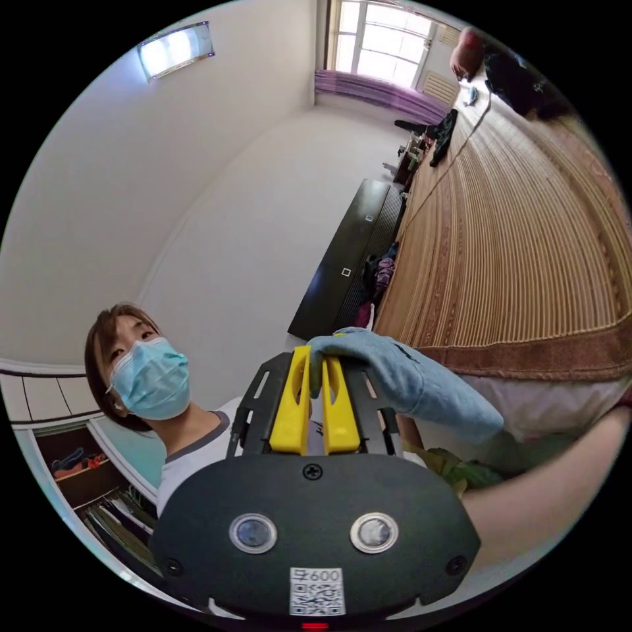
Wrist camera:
The dark headboard at (349, 263) sits 1.6m from the camera.
Looking through the camera, the spot at (364, 167) is about 1.8m away.
Along the camera's viewing axis, the spot at (287, 170) is 1.8m out.
Straight-line distance, the dark headboard at (349, 263) to the spot at (280, 206): 1.0m.
